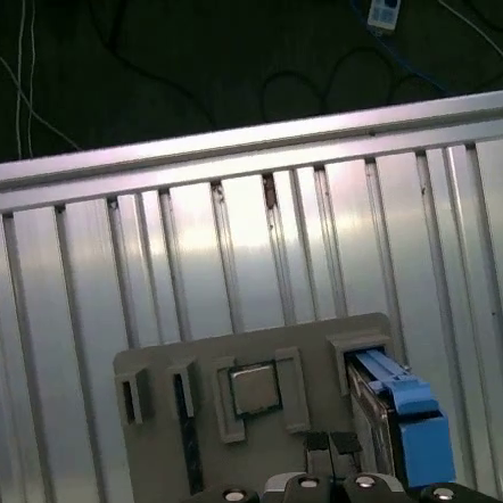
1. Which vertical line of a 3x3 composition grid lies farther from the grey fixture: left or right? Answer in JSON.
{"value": "right"}
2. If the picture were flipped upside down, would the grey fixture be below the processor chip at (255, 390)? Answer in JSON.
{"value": "no"}
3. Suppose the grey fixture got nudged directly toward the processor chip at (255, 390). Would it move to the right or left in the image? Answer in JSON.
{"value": "right"}
